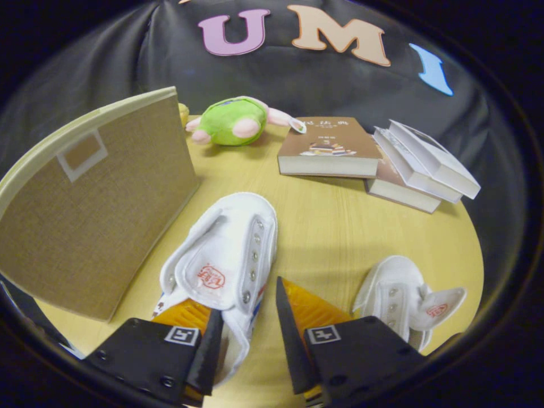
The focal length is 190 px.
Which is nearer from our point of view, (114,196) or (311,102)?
(114,196)

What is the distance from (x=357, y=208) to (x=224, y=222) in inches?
8.06

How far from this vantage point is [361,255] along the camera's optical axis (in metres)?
0.206

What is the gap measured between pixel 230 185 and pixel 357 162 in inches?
8.13

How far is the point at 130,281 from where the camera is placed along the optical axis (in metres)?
0.146

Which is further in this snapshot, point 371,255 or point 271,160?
point 271,160

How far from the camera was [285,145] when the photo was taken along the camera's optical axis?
321 millimetres

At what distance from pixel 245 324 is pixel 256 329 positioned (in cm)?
7.0

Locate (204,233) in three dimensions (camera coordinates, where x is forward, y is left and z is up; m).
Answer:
(0.144, 0.055, -0.027)

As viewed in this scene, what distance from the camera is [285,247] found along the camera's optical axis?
21.4 centimetres

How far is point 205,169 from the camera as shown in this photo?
1.019 feet

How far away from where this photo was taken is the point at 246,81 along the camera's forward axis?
1.922 feet

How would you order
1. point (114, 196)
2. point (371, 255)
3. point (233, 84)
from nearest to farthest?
point (114, 196)
point (371, 255)
point (233, 84)

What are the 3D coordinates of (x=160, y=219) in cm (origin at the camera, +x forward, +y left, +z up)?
(19.5, 13.5, -2.1)

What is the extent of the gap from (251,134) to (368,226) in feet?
0.826

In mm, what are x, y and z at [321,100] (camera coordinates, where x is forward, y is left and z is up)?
(601, -200, 463)

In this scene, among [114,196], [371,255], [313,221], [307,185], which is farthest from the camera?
[307,185]

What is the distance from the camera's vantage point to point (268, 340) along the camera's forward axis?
5.14 inches

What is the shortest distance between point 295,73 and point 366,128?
373 millimetres

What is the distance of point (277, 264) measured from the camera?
19.6cm

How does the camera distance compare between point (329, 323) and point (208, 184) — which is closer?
point (329, 323)

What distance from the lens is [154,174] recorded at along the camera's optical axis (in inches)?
6.63

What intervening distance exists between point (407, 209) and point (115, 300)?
17.92 inches
